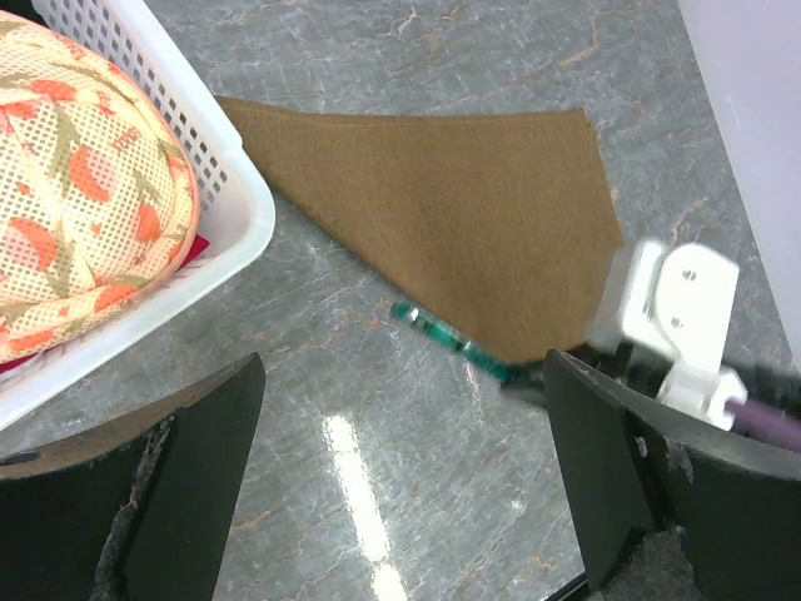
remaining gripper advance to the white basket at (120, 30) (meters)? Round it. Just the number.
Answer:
0.23
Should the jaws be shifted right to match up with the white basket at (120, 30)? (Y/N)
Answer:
N
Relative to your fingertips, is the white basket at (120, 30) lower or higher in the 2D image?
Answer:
higher
